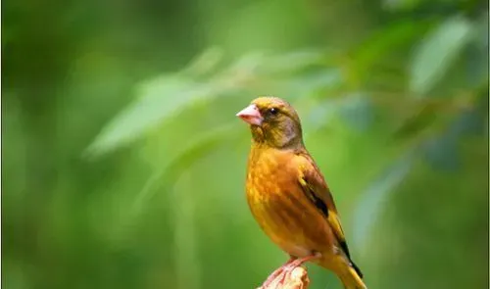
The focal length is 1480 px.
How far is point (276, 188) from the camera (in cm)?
73.1
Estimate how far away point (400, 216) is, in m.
1.43
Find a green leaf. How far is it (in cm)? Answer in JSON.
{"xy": [150, 110], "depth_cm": 104.2}
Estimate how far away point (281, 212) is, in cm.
72.0
